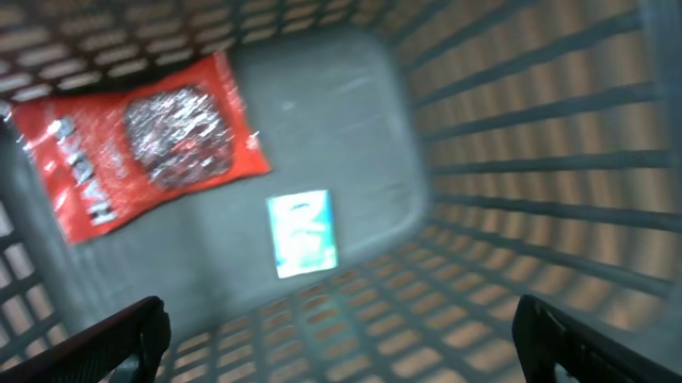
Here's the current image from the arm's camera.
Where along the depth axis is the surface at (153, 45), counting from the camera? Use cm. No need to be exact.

approx. 25 cm

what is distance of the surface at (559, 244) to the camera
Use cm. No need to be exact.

approx. 23 cm

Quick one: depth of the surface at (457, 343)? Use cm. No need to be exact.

approx. 21 cm

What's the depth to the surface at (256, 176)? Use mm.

approx. 323 mm

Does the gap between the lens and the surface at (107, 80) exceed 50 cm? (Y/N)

N

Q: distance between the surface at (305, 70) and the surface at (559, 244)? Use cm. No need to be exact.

approx. 25 cm

